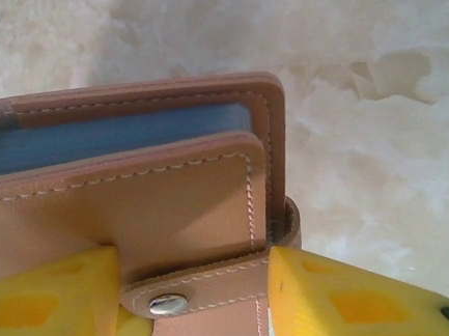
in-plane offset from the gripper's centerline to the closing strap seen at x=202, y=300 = 0.002 metres right and 0.017 metres down
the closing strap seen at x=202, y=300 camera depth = 0.105 metres
